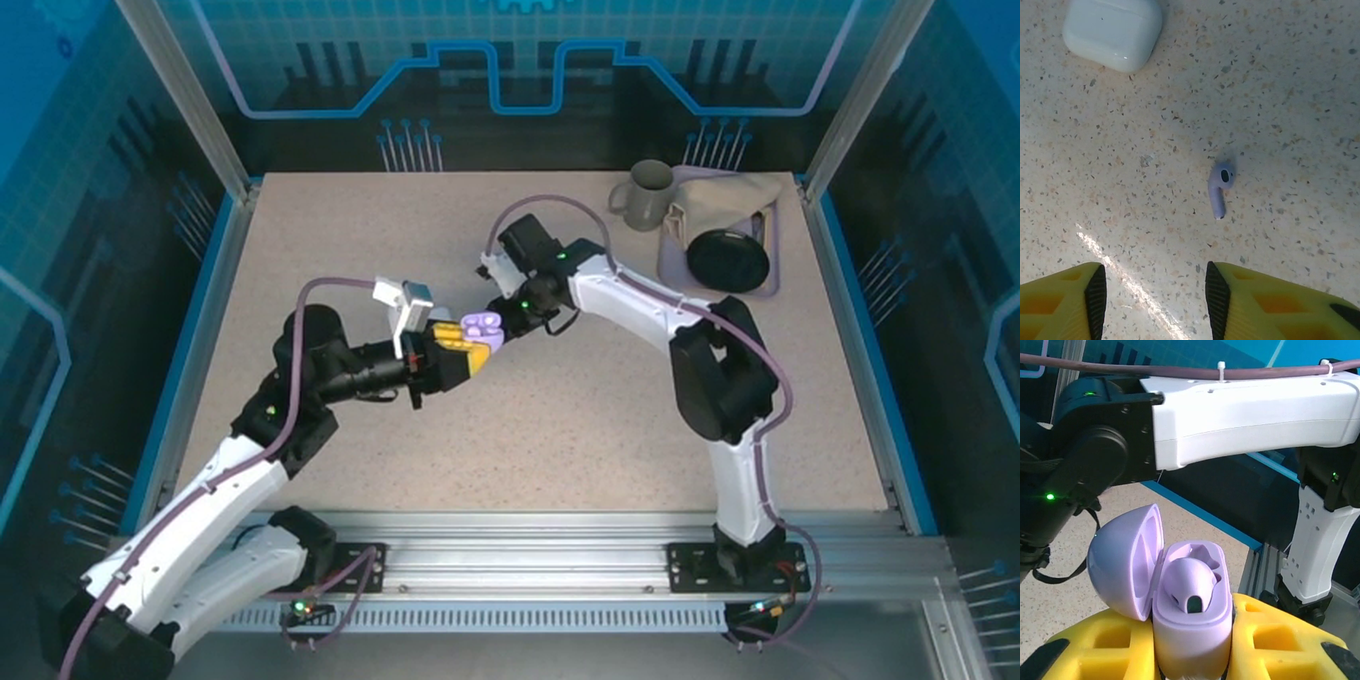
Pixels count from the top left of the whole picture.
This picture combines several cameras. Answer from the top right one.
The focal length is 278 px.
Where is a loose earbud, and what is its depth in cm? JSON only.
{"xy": [1220, 190], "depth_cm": 15.8}
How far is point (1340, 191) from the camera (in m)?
0.144
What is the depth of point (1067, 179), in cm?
19.1
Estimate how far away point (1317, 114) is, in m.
0.146
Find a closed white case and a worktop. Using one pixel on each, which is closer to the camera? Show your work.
Closed white case: at (1113, 28), depth ≈ 15.7 cm
Worktop: at (1030, 177), depth ≈ 20.0 cm
Comparison: 15.7 < 20.0
Closer: closed white case
